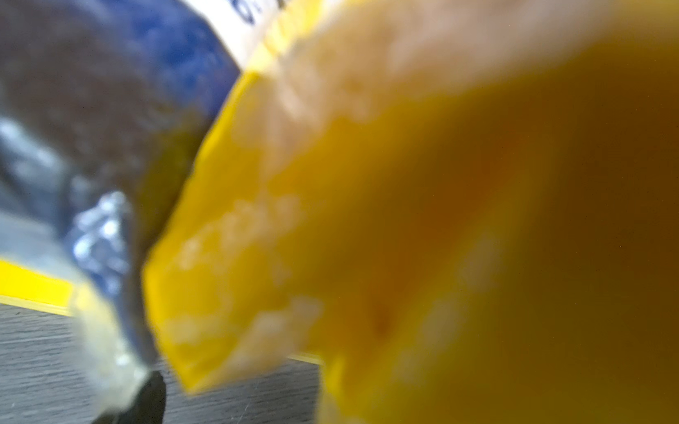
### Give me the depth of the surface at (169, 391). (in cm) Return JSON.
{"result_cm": 13.6}

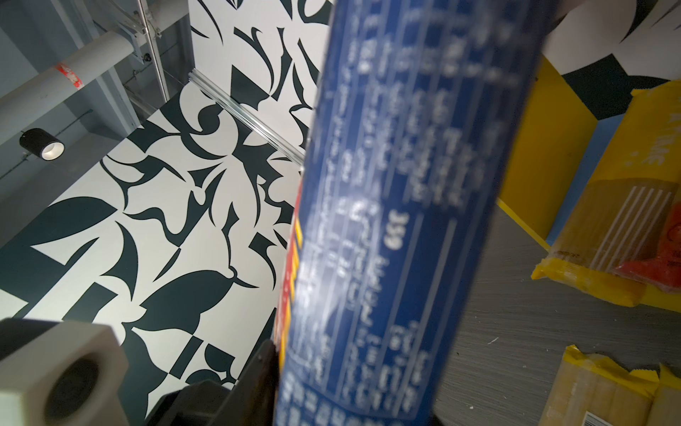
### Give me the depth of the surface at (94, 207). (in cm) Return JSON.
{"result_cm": 63.0}

